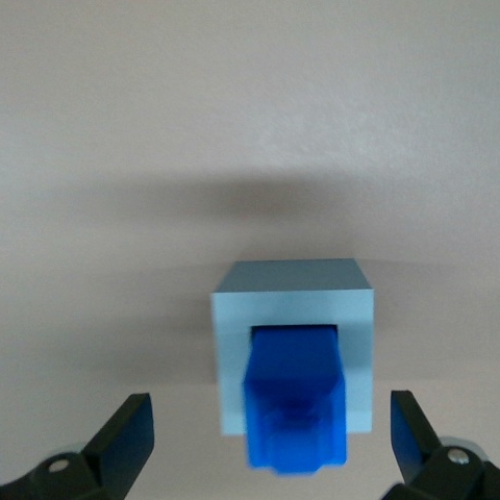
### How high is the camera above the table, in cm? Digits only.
29.5

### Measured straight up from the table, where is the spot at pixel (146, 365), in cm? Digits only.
0.0

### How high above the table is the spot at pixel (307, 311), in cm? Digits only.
7.9

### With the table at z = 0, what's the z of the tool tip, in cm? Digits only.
15.2

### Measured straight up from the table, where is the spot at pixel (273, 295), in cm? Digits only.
8.0

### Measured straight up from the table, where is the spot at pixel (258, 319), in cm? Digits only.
7.8

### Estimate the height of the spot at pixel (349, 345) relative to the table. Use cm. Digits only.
7.7

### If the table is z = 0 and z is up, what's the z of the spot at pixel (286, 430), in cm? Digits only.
14.4

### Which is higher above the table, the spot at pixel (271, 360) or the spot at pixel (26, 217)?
spot at pixel (271, 360)

